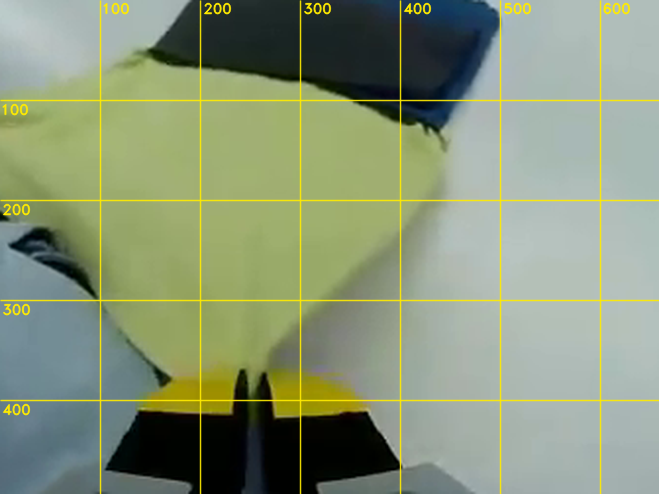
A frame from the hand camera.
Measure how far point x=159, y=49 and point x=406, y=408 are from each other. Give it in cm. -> 40.6 centimetres.
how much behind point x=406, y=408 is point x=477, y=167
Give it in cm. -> 4.5 centimetres.
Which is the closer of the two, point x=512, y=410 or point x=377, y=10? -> Point x=512, y=410.
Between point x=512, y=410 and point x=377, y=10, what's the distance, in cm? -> 33.2 centimetres.
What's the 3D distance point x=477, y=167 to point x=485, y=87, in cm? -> 7.4 centimetres.
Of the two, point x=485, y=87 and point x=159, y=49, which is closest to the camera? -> Point x=485, y=87.
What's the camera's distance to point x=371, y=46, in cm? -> 31.4 centimetres.
